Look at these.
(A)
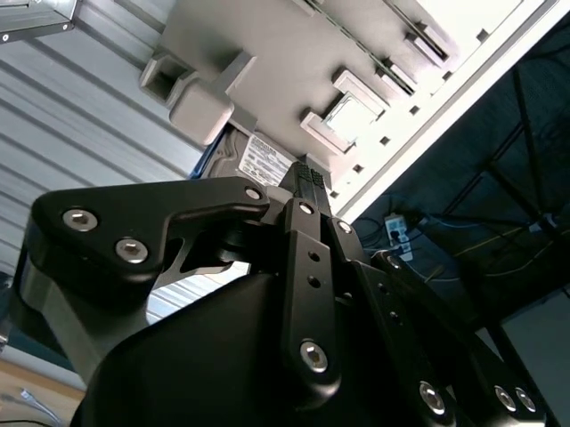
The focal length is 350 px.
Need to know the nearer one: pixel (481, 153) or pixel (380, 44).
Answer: Pixel (380, 44).
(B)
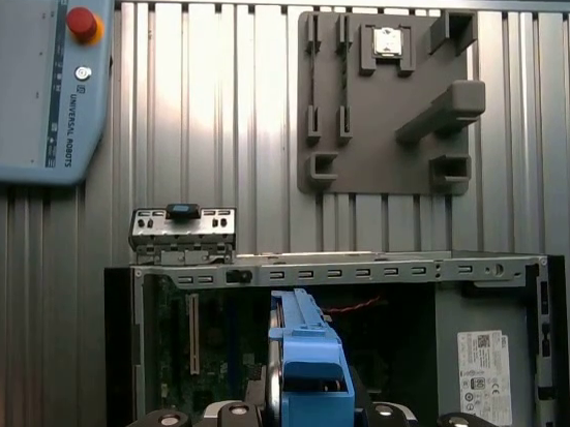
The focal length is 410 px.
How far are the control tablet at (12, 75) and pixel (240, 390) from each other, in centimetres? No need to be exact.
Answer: 43 cm.
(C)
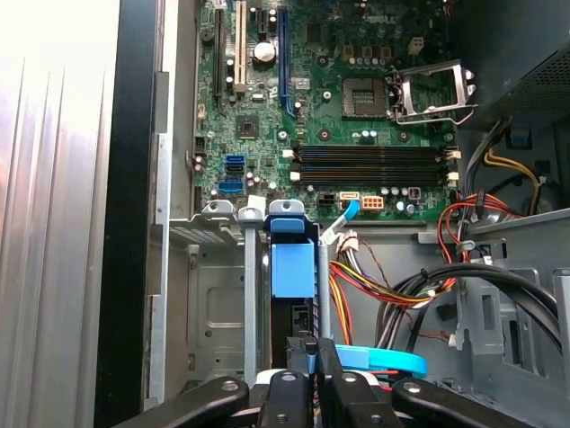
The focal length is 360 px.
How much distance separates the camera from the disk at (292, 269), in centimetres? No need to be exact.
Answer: 18 cm.
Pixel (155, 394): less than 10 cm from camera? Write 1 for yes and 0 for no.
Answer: 0
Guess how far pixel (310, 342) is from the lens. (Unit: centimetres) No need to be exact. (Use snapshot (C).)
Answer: 16 cm.
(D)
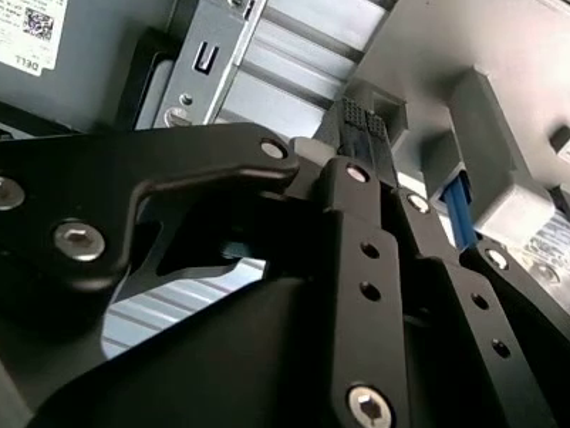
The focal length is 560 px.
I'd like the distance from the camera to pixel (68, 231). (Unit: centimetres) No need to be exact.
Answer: 7 cm.
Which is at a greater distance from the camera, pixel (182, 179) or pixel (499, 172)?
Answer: Pixel (499, 172).
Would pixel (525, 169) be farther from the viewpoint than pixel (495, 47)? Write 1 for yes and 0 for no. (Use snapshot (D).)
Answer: 0
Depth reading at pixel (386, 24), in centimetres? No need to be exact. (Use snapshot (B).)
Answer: 50 cm.
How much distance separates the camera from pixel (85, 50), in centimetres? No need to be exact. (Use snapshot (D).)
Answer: 21 cm.
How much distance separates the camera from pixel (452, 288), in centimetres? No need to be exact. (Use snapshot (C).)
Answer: 32 cm.
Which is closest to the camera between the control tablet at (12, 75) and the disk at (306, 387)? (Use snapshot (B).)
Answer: The disk.
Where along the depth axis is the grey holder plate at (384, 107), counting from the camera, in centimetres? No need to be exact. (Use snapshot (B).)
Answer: 50 cm.
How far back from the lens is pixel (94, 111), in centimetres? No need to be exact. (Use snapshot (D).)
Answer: 22 cm.
